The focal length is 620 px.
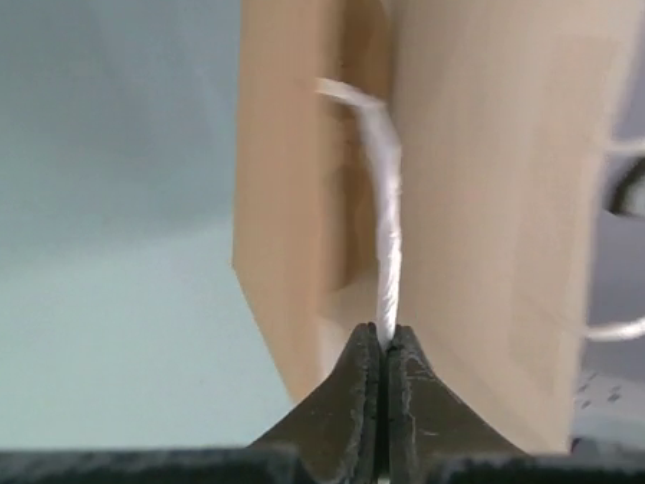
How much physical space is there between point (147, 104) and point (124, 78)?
3.0 centimetres

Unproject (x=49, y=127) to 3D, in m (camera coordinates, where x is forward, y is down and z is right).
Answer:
(0.549, -0.096, -0.227)

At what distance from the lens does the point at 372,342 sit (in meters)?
0.13

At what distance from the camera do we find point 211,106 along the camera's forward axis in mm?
646

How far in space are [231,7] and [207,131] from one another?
0.16 metres

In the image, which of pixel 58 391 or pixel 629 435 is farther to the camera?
pixel 629 435

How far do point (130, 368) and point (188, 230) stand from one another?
5.41 inches

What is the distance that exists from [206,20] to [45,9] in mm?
158

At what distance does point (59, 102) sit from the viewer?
55.9 cm

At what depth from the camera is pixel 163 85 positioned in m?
0.62

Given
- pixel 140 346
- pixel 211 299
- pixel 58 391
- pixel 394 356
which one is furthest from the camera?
pixel 211 299

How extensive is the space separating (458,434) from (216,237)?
0.54m

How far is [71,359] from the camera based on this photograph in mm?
504

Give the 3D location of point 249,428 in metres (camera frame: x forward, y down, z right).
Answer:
(0.570, 0.171, -0.065)

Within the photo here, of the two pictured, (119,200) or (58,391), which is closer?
(58,391)

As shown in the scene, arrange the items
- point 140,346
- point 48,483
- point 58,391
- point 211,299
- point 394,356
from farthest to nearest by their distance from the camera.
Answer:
point 211,299 → point 140,346 → point 58,391 → point 394,356 → point 48,483

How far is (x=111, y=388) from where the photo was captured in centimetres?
51.4

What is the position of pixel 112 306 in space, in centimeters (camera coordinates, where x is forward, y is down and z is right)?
(53.3, 5.4, -17.2)

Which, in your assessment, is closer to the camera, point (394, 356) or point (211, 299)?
point (394, 356)

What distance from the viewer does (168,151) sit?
60.5 cm

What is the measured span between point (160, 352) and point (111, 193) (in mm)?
145

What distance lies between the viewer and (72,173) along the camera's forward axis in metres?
0.55

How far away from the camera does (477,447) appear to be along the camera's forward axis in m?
0.07
